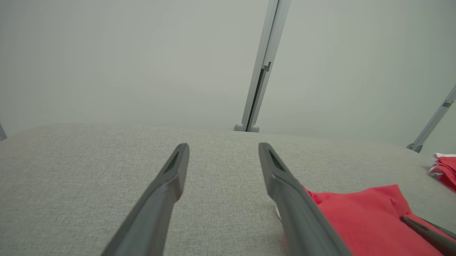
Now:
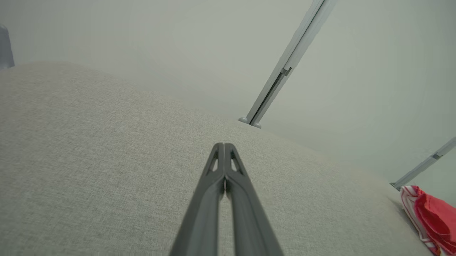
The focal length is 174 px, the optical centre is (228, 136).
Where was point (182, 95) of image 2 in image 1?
[172, 120]
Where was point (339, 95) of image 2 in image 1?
[327, 74]
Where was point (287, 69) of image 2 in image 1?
[267, 65]
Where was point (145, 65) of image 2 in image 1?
[128, 102]
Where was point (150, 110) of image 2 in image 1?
[133, 149]
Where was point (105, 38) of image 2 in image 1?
[83, 88]
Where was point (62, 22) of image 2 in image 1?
[39, 85]
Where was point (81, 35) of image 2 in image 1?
[60, 92]
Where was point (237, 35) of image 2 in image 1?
[207, 47]
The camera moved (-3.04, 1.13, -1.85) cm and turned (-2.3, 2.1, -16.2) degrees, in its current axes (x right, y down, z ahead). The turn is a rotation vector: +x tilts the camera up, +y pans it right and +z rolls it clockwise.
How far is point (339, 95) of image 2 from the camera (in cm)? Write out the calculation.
Same point in image 1: (327, 74)
Lens distortion: small
With the camera's turn undone = (327, 74) rotated by (2.3, -2.1, 16.2) degrees = (334, 97)
Parallax in x = 334 − 339 = -5 px, too small to triangulate
Estimated depth ≈ 70.2 cm
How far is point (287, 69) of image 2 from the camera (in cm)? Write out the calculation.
Same point in image 1: (267, 65)
Lens distortion: small
With the camera's turn undone = (267, 65) rotated by (2.3, -2.1, 16.2) degrees = (280, 71)
Parallax in x = 280 − 287 = -7 px, too small to triangulate
Estimated depth ≈ 64.4 cm
